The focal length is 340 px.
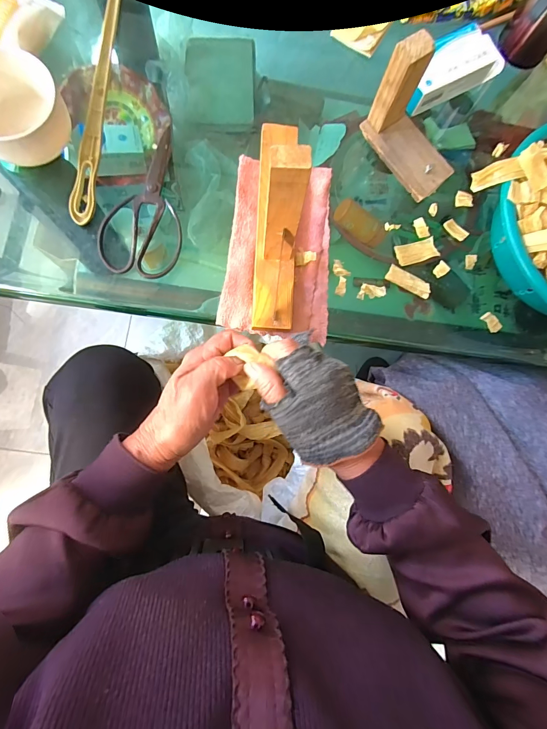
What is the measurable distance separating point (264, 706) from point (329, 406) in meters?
0.174

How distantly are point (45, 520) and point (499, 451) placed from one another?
19.48 inches

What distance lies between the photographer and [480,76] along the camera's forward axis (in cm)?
48.7

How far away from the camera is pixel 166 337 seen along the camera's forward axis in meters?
0.488

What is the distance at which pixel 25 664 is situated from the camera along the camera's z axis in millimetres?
215

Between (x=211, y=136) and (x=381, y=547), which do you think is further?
(x=211, y=136)

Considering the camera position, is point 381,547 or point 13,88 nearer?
point 381,547

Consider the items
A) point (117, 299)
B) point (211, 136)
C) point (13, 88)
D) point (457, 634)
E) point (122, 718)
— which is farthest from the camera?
point (117, 299)

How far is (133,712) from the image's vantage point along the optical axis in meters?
0.155

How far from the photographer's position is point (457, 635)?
269mm

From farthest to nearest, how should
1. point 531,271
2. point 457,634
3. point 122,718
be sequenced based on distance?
point 531,271
point 457,634
point 122,718

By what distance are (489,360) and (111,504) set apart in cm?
51.0

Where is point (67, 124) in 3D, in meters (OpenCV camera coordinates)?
(-0.249, -0.289, 0.414)

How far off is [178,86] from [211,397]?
73.3 centimetres

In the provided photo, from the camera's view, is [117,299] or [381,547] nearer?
[381,547]

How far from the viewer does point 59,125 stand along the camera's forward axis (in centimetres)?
40.6

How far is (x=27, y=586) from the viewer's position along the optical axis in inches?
9.31

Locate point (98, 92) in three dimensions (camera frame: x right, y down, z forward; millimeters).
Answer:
(-221, -345, 434)

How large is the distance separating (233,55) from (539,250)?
78.2 cm

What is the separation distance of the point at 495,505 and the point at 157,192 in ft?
1.921

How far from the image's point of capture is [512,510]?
1.449 feet

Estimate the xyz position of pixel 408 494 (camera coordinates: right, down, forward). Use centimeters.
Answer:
(11.2, 10.8, 28.5)

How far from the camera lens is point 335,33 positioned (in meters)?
0.483
